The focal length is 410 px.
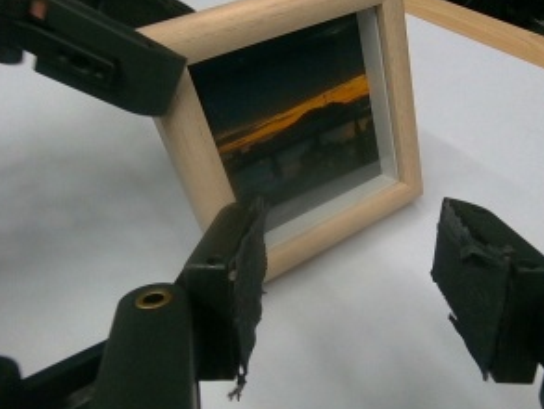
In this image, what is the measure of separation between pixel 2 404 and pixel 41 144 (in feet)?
0.942

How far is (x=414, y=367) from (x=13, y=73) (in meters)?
0.395

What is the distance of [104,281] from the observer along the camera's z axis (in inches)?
8.63

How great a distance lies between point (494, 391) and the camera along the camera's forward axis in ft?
0.528

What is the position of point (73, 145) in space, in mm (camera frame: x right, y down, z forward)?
(-138, -41, 298)

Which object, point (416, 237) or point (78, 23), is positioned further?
point (416, 237)

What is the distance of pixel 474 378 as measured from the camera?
0.166 metres

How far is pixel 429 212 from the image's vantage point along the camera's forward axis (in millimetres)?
228

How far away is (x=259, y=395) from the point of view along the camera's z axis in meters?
0.172

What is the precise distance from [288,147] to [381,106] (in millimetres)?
54

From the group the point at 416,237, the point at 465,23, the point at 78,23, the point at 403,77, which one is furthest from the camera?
the point at 465,23

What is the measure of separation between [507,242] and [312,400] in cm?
12.5

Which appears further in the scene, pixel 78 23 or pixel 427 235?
pixel 427 235

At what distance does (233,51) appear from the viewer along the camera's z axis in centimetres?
16.0

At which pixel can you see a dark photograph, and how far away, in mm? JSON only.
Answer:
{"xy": [299, 127], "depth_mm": 192}

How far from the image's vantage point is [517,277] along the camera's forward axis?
6.6 centimetres

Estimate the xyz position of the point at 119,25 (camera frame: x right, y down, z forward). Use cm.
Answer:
(-4.5, -5.3, 12.5)

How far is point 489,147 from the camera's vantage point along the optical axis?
0.260m
